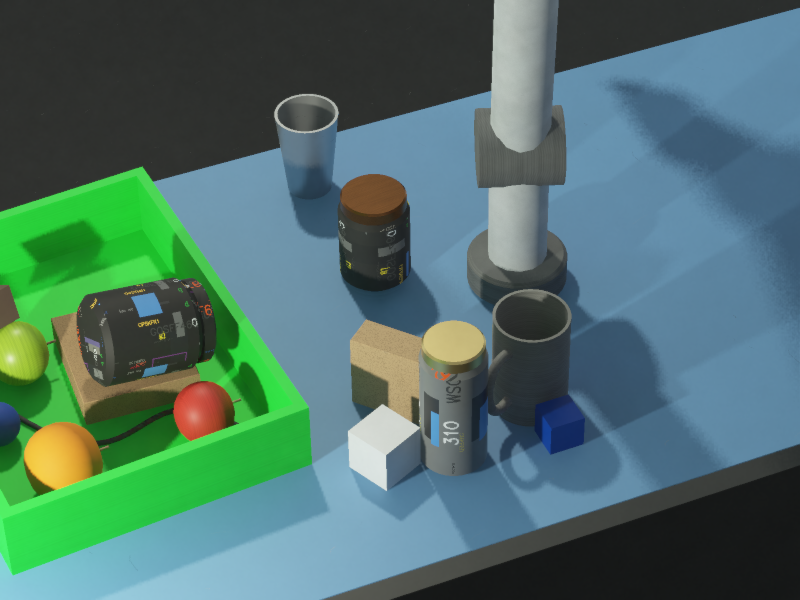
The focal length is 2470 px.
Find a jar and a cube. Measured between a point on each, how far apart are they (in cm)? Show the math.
Jar: pixel (453, 398), depth ≈ 223.7 cm
Cube: pixel (384, 447), depth ≈ 227.5 cm
Offset in the image plane ≈ 7.8 cm
Depth offset = 227.5 − 223.7 = 3.8 cm
Distance = √(offset in the image plane² + depth offset²) = √(7.8² + 3.8²) = 8.7 cm
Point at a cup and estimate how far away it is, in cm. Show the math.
Pixel: (307, 143)
Opposite edges: (306, 94), (306, 198)
Size in the image = 198 − 94 = 104 px
Physical size ≈ 11.0 cm
Depth = focal length × physical size ÷ size in the image = 2470 × 11.0 ÷ 104 = 261.2 cm
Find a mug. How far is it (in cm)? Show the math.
Pixel: (528, 354)
Opposite edges: (526, 425), (532, 289)
Size in the image = √((532 − 526)² + (425 − 289)²) = 136 px
Physical size ≈ 13.0 cm
Depth = focal length × physical size ÷ size in the image = 2470 × 13.0 ÷ 136 = 236.1 cm
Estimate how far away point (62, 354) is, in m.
2.415
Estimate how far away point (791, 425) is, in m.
2.356
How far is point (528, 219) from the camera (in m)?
2.430
